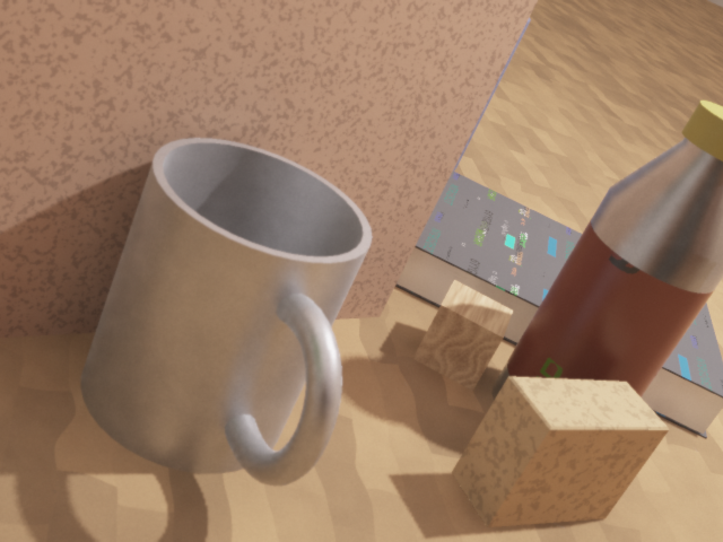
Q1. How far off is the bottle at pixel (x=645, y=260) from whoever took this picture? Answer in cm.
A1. Approximately 35.0cm

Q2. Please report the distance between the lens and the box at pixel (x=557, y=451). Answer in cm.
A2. Approximately 32.0cm

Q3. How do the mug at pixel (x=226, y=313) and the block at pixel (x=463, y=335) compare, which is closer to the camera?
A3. The mug

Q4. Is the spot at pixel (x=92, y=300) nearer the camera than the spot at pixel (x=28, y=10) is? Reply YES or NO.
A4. NO

